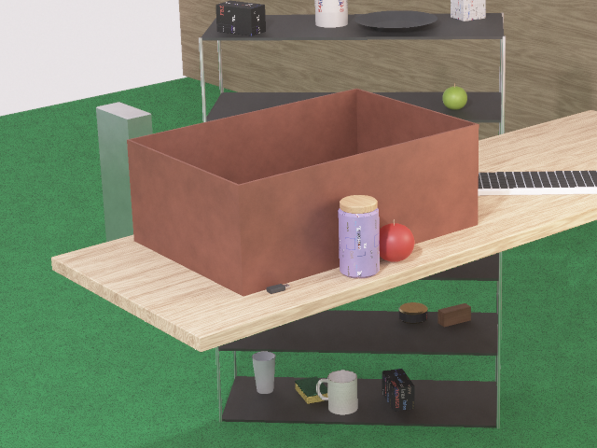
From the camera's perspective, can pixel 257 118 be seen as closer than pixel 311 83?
Yes

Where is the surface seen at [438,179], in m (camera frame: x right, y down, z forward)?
(0.286, -0.090, 3.081)

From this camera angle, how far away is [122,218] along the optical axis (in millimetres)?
5502

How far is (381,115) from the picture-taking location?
335.4 centimetres

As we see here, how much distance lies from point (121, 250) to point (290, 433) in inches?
52.72

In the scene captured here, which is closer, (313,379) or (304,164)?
(304,164)

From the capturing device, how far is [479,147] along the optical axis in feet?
12.152

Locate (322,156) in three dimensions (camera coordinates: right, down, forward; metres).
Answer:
(0.053, -0.152, 3.398)

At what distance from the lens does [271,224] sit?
2848 mm

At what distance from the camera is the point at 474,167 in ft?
10.280

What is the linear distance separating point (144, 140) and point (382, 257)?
551 millimetres

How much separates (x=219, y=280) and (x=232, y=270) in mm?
59

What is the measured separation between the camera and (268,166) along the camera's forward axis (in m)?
3.312

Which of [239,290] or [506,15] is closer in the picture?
[239,290]

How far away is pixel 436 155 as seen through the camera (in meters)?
3.059

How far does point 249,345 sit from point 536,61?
2399mm

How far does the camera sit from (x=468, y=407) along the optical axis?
438.5cm
